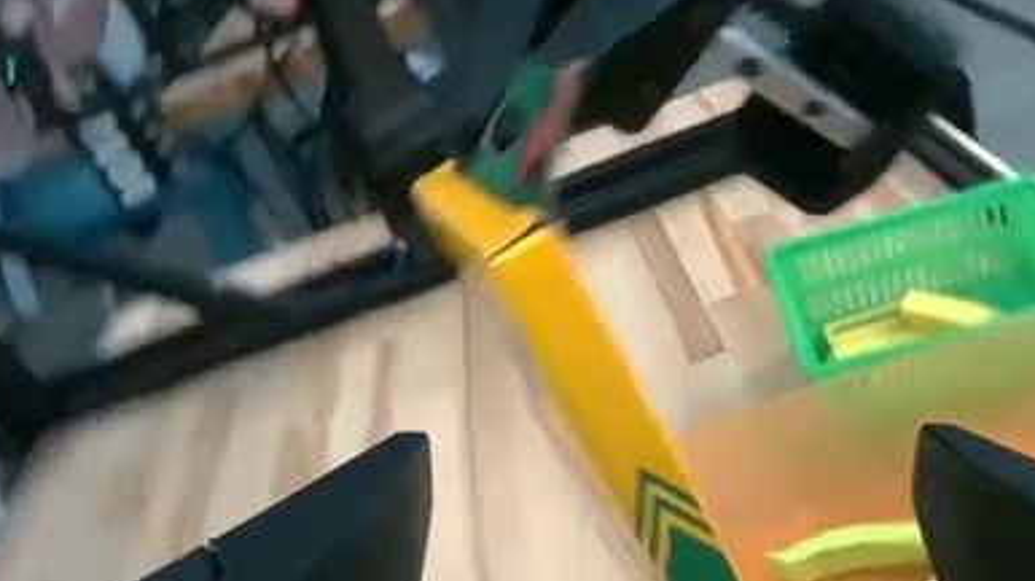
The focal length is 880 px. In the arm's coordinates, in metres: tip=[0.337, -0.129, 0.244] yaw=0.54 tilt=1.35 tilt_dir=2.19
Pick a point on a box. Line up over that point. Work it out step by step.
Box: pixel (608, 469)
Where the gripper would land: below the picture
Gap right in the picture ≈ -0.015 m
Gap up in the picture ≈ 0.016 m
Picture right, in the arm's axes = (cos(yaw), sin(yaw)) = (cos(0.54), sin(0.54)) = (0.858, 0.514)
Picture up, in the arm's axes = (-sin(yaw), cos(yaw)) = (-0.514, 0.858)
Move = gap right * picture right + gap up * picture up = -0.015 * (0.858, 0.514) + 0.016 * (-0.514, 0.858) = (-0.021, 0.006) m
Goal = tip + move = (0.337, -0.129) + (-0.021, 0.006) = (0.316, -0.123) m
Length of the move = sqrt((-0.021)^2 + 0.006^2) = 0.022 m
Lined up to begin with (within 0.02 m)? 0.022 >= 0.02, so no
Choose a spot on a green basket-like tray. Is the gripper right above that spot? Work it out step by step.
Green basket-like tray: pixel (936, 262)
Where the gripper would land: below the picture
Gap right in the picture ≈ 0.103 m
Gap up in the picture ≈ 0.350 m
Picture right, in the arm's axes = (cos(yaw), sin(yaw)) = (cos(0.54), sin(0.54)) = (0.858, 0.514)
Picture up, in the arm's axes = (-sin(yaw), cos(yaw)) = (-0.514, 0.858)
Move = gap right * picture right + gap up * picture up = 0.103 * (0.858, 0.514) + 0.350 * (-0.514, 0.858) = (-0.092, 0.353) m
Goal = tip + move = (0.337, -0.129) + (-0.092, 0.353) = (0.245, 0.224) m
Length of the move = sqrt((-0.092)^2 + 0.353^2) = 0.365 m
Lined up (within 0.02 m)? 0.365 >= 0.02, so no
